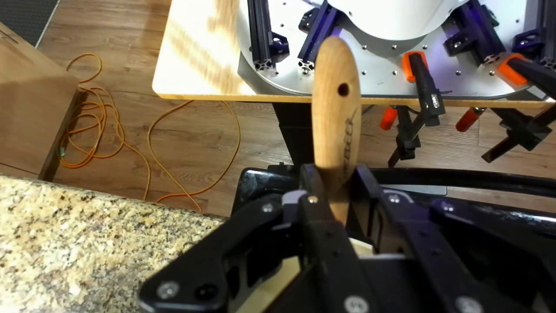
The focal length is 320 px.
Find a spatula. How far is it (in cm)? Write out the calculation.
Pixel: (335, 124)
Endpoints: (312, 130), (360, 130)
Size in pixels = 360 - 312 = 48 px
Physical size ≈ 2.3 cm
Depth = focal length * physical size / size in pixels = 320 * 2.3 / 48 = 15.3 cm
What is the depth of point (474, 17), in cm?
40.7
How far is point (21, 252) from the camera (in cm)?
46.9
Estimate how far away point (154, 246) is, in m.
0.44
